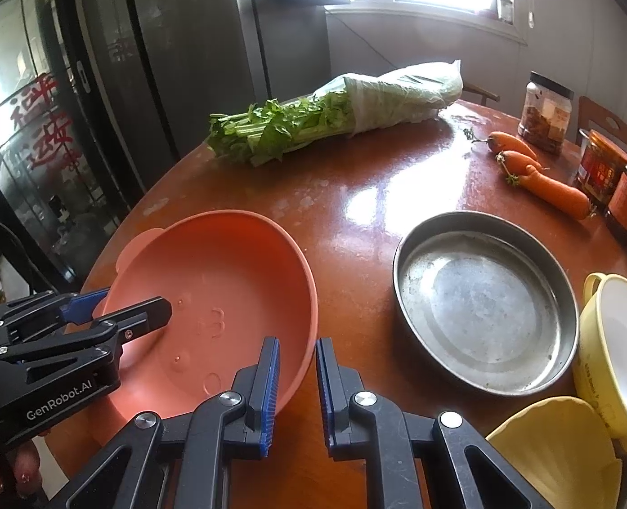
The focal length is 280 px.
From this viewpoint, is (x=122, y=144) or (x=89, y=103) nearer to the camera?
(x=89, y=103)

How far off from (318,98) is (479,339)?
0.285m

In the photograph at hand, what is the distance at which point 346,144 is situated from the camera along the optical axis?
1.052ft

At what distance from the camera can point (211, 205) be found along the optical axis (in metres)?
0.251

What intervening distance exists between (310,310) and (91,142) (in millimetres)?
1574

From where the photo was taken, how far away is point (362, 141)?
32.5cm

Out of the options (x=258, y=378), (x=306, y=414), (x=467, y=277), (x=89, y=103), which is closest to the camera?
(x=258, y=378)

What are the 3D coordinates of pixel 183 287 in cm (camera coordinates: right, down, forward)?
(-8.6, 2.1, 16.9)

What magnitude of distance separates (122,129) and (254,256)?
4.799 ft

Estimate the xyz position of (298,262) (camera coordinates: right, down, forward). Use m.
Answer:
(-0.008, 0.005, 0.155)

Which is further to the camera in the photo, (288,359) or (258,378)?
(288,359)

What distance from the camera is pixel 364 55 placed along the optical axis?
1.034m

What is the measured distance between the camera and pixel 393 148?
1.022 ft

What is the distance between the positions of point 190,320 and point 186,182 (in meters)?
0.194

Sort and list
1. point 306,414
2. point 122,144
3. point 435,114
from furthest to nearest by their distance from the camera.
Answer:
point 122,144 > point 435,114 > point 306,414

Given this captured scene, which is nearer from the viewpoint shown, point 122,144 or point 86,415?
point 86,415

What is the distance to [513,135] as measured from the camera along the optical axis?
37.9 centimetres

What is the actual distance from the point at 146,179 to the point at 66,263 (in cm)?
63.7

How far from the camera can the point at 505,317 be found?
0.486 ft

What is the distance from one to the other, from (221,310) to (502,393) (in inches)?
6.40

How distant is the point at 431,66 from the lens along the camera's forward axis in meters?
0.367

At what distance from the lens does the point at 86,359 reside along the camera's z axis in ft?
0.249

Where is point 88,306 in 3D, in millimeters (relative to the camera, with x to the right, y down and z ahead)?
(-148, 32, 137)
